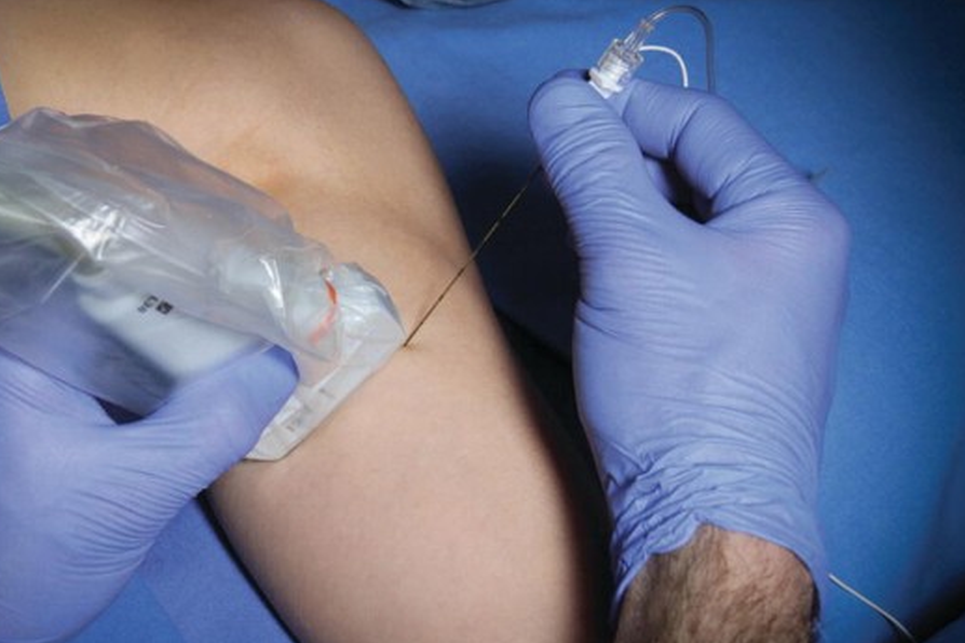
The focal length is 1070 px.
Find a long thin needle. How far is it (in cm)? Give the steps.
Location: (474, 252)
Edge pixels: (405, 345), (539, 166)
Span in the image = √((539 - 405)² + (345 - 166)²) = 224 px
Actual span ≈ 7.3 cm
Distance from the camera = focal length × actual span / span in the image = 1070 × 7.3 / 224 = 34.9 cm
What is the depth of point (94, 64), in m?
0.304
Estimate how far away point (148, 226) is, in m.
0.240
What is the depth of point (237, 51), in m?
0.324
